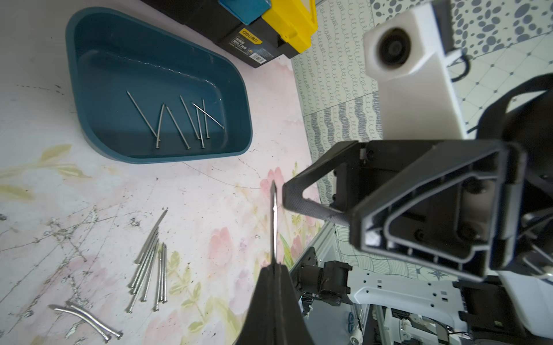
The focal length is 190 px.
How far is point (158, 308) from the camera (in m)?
0.27
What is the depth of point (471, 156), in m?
0.09
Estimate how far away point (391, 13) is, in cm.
56.3
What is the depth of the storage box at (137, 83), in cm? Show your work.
Real span ≈ 24.4 cm
Edge pixels: (72, 90), (240, 74)
Span in pixels = sqrt((240 - 72)^2 + (90 - 74)^2) = 169 px
Depth = focal length * real span / span in pixels = 190 * 24.4 / 169 = 27.4 cm
